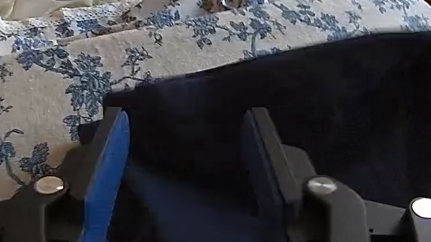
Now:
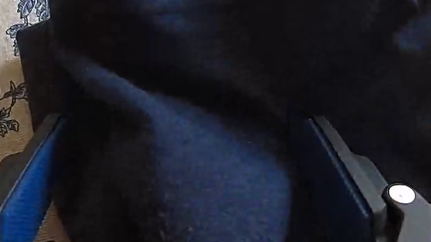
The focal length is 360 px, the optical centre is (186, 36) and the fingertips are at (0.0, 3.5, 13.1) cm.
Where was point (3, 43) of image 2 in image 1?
[62, 129]
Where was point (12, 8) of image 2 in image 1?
[66, 101]
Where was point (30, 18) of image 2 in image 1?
[81, 112]
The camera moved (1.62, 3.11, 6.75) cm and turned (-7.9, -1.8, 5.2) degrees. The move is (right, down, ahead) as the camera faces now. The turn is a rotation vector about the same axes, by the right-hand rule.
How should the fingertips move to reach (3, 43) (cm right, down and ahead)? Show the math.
Same point in image 1: (62, 129)
Lens distortion: too large to triangulate
Depth ≈ 14.4 cm
Right of the camera ≈ -8.0 cm
Down from the camera ≈ 0.3 cm
Offset = (right, down, depth) - fingertips = (-8.0, 0.3, 14.4) - (0.0, 3.5, 13.1) = (-8.0, -3.2, 1.3) cm
Would closing now pinch that exact spot? no
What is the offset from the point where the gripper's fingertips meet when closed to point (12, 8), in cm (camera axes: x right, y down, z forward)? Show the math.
Same point in image 1: (66, 101)
Lens distortion: too large to triangulate
Depth ≈ 15.6 cm
Right of the camera ≈ -8.2 cm
Down from the camera ≈ -1.3 cm
Offset = (right, down, depth) - fingertips = (-8.2, -1.3, 15.6) - (0.0, 3.5, 13.1) = (-8.2, -4.8, 2.5) cm
Would closing now pinch that exact spot? no
